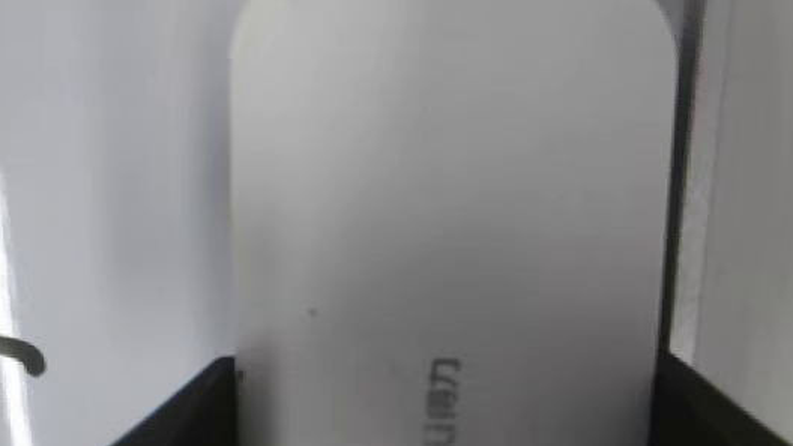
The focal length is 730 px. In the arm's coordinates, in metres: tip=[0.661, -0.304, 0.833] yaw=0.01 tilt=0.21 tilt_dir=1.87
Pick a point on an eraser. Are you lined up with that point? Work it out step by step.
Eraser: pixel (446, 367)
Spot straight below the gripper: (439, 402)
Offset right in the picture ≈ 0.001 m
Offset up in the picture ≈ 0.011 m
Picture right, in the arm's axes = (cos(yaw), sin(yaw)) = (cos(0.01), sin(0.01)) = (1.000, 0.010)
Picture up, in the arm's axes = (-sin(yaw), cos(yaw)) = (-0.010, 1.000)
Move = offset right * picture right + offset up * picture up = 0.001 * (1.000, 0.010) + 0.011 * (-0.010, 1.000) = (0.001, 0.011) m
Target = tip + move = (0.661, -0.304) + (0.001, 0.011) = (0.662, -0.293) m
Distance to move = sqrt(0.001^2 + 0.011^2) = 0.011 m
Lined up (within 0.02 m)? 0.011 < 0.02, so yes
